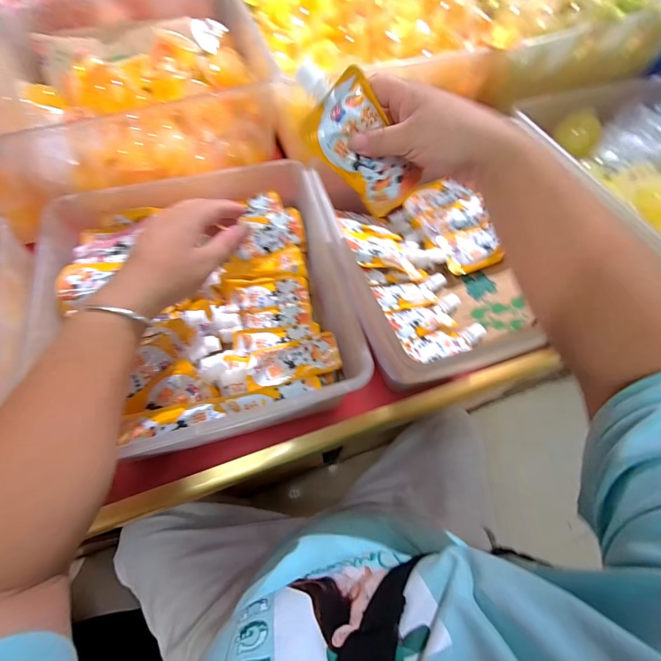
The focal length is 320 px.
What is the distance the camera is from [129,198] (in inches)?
14.18

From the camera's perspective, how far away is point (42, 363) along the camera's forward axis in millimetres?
202

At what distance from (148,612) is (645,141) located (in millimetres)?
951

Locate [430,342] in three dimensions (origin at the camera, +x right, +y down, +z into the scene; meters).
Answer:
(0.114, 0.014, 0.378)

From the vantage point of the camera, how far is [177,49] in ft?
1.395

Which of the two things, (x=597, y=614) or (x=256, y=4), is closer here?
(x=597, y=614)

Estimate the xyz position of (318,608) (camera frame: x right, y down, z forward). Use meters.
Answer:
(-0.009, 0.193, 0.228)

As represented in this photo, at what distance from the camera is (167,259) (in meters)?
0.231

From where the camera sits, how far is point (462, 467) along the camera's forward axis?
1.798ft

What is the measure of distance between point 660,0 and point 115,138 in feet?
2.344

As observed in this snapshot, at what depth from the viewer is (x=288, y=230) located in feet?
1.336

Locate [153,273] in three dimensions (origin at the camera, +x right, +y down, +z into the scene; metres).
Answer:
(-0.128, -0.042, 0.227)

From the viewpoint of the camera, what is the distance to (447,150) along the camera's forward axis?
0.756 feet

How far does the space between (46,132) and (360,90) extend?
13.10 inches

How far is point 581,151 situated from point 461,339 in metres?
0.377

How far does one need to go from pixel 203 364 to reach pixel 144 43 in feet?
1.562

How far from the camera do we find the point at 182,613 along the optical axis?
43.0cm

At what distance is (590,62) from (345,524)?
0.670 m

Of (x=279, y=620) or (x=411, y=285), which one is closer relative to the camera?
(x=279, y=620)

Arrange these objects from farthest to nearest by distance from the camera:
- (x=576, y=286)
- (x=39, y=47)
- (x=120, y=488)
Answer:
(x=39, y=47)
(x=120, y=488)
(x=576, y=286)

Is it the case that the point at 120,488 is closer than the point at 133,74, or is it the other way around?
the point at 120,488

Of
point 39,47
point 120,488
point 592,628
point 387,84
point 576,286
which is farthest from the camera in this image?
point 39,47

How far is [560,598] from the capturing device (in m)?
0.173
